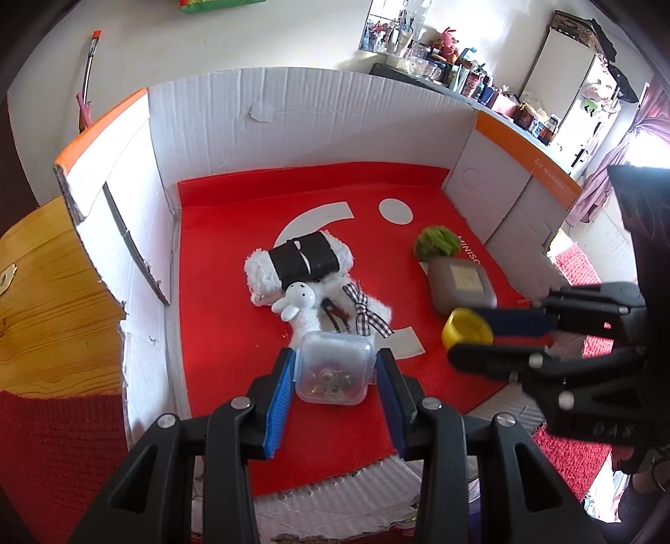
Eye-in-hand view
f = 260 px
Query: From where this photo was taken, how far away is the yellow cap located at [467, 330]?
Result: 13.7 centimetres
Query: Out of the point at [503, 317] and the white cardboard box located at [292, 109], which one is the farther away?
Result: The white cardboard box located at [292, 109]
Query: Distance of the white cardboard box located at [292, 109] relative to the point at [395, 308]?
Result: 15.7 centimetres
